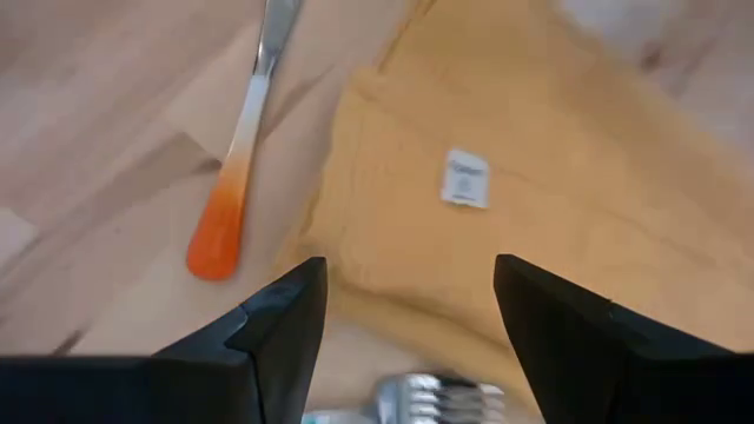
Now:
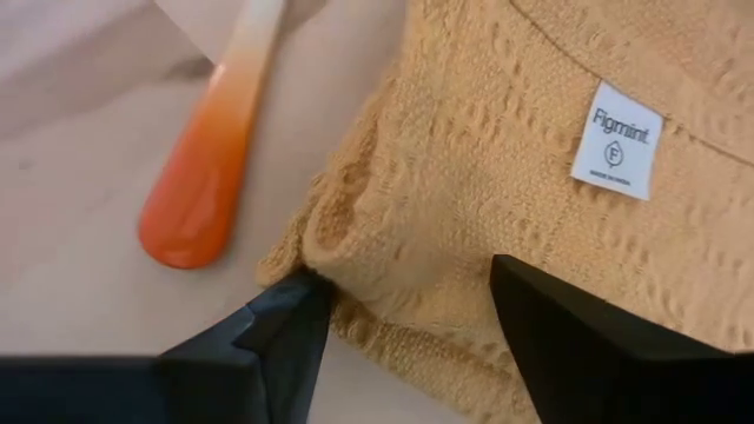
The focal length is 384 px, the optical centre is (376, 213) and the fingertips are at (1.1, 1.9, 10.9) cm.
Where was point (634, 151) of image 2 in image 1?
[475, 182]
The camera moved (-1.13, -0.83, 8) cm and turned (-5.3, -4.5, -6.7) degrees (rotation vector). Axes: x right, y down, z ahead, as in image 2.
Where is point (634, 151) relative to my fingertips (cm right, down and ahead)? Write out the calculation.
In image 1: (475, 182)
Lens distortion: small
With the camera's turn undone = (475, 182) rotated by (5.3, 4.5, 6.7) degrees = (514, 159)
Parallax in x = 514 − 634 = -120 px
Pixels from centre = 514 − 376 = 138 px
Depth = (focal length × move right − pixels from centre × move ahead) / parallax = (384 × (-1.13) − 138 × 8) / (-120) = (-433.92 − 1104) / (-120) = -1537.92 / (-120) = 12.8 cm
Right of the camera = (x − centre x) × depth / focal length = (634 − 376) × 12.8 / 384 = 8.6 cm
Down from the camera = (y − centre y) × depth / focal length = (151 − 213) × 12.8 / 384 = -2.1 cm
From the fingertips = (right, down, depth) − fingertips = (8.6, -2.1, 12.8) − (1.1, 1.9, 10.9) = (7.5, -4.0, 1.9) cm
Between the fingers? no
